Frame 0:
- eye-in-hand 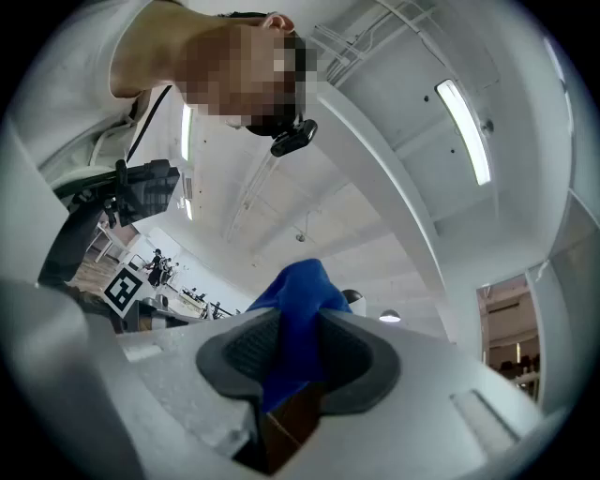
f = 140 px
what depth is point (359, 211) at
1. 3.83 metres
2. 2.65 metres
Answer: 2. 2.65 metres
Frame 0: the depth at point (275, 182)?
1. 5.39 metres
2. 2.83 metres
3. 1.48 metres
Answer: 2. 2.83 metres
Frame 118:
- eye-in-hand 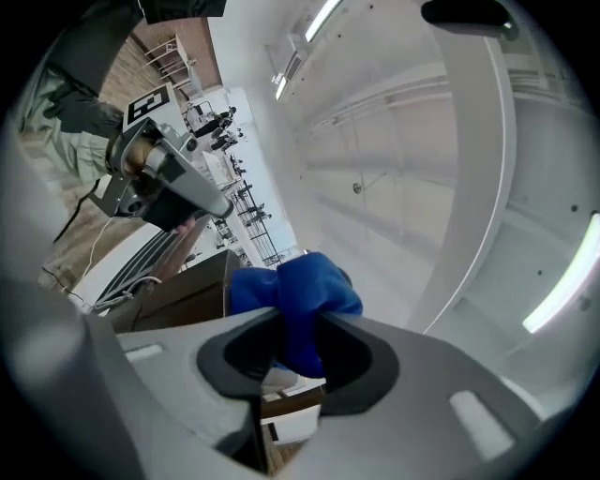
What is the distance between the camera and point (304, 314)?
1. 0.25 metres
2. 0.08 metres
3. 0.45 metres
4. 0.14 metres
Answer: 2. 0.08 metres
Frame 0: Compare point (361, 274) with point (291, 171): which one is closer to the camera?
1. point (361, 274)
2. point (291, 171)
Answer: 2. point (291, 171)
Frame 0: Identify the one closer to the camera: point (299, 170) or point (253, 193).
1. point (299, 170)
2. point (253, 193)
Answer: 1. point (299, 170)
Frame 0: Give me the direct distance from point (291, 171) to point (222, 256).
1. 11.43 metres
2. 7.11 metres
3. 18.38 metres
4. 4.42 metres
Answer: 4. 4.42 metres
